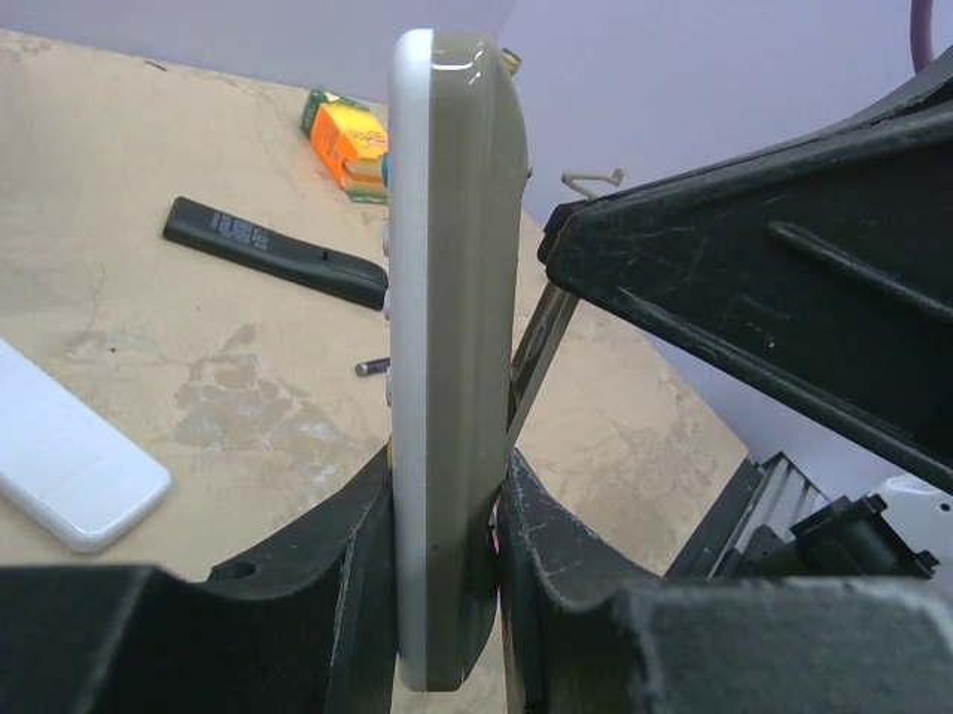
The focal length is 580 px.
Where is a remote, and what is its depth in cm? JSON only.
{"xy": [457, 133], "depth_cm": 8.0}
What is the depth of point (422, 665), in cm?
11.3
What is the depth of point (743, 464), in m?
0.715
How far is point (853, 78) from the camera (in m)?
0.636
